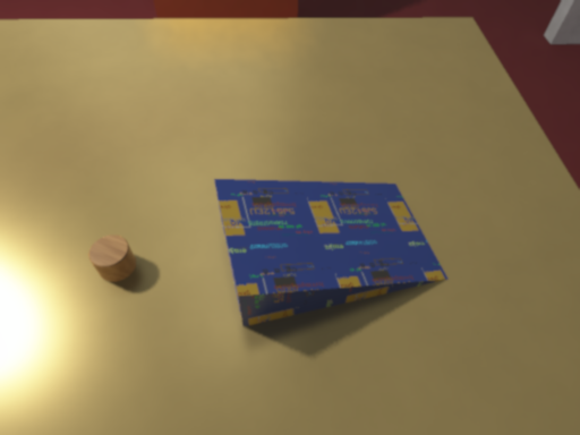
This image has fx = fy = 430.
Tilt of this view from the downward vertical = 38 deg
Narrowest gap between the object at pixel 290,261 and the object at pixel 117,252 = 8.5 cm
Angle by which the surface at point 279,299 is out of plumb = 0 deg
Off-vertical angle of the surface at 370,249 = 74 deg
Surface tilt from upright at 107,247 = 90 deg
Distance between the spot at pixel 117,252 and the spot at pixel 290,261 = 15.4 cm
